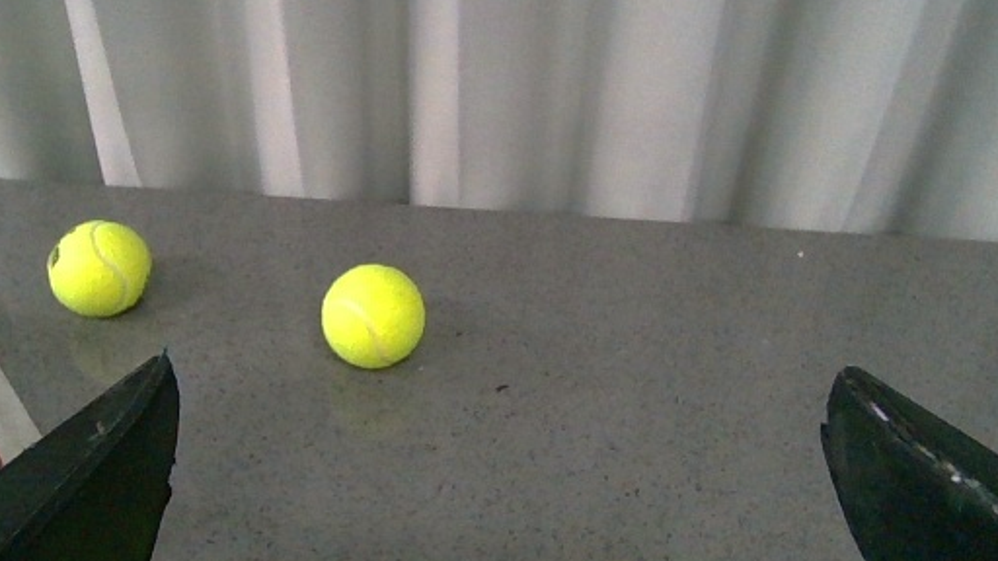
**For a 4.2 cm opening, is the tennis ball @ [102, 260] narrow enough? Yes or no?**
No

